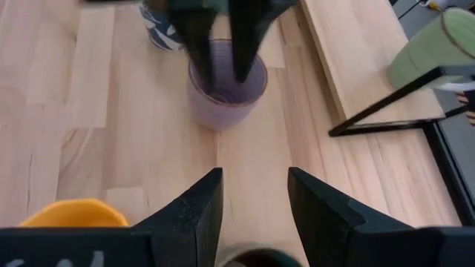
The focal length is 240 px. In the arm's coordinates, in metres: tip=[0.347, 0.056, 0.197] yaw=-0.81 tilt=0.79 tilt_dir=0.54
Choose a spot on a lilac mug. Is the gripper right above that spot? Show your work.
Lilac mug: pixel (221, 106)
Going straight down, the gripper lands at: (208, 215)
Error right in the picture ≈ -0.002 m
Error up in the picture ≈ 0.098 m
Picture right, in the arm's axes = (cos(yaw), sin(yaw)) = (cos(-0.81), sin(-0.81)) = (0.689, -0.724)
Picture up, in the arm's axes = (-sin(yaw), cos(yaw)) = (0.724, 0.689)
Move = error right * picture right + error up * picture up = -0.002 * (0.689, -0.724) + 0.098 * (0.724, 0.689) = (0.070, 0.069) m
Target = tip + move = (0.347, 0.056) + (0.070, 0.069) = (0.417, 0.125) m
Distance to move = sqrt(0.070^2 + 0.069^2) = 0.098 m
Lined up (within 0.02 m)? 0.098 >= 0.02, so no
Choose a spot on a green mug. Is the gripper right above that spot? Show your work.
Green mug: pixel (441, 47)
Going straight down, the gripper lands at: (208, 215)
Error right in the picture ≈ 0.274 m
Error up in the picture ≈ 0.198 m
Picture right, in the arm's axes = (cos(yaw), sin(yaw)) = (cos(-0.81), sin(-0.81)) = (0.689, -0.724)
Picture up, in the arm's axes = (-sin(yaw), cos(yaw)) = (0.724, 0.689)
Move = error right * picture right + error up * picture up = 0.274 * (0.689, -0.724) + 0.198 * (0.724, 0.689) = (0.332, -0.062) m
Target = tip + move = (0.347, 0.056) + (0.332, -0.062) = (0.679, -0.006) m
Distance to move = sqrt(0.332^2 + (-0.062)^2) = 0.338 m
Lined up (within 0.02 m)? 0.338 >= 0.02, so no
